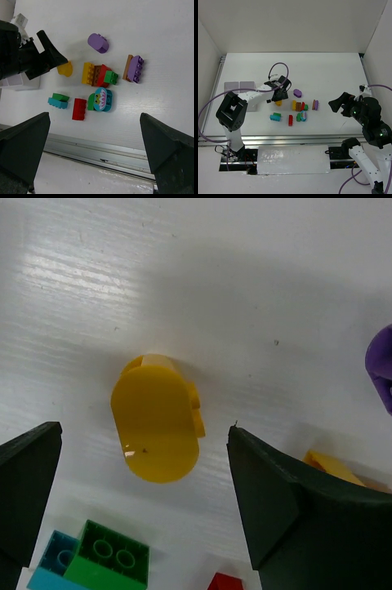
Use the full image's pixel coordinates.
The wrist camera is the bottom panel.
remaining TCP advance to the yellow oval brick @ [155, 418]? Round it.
~1 centimetre.
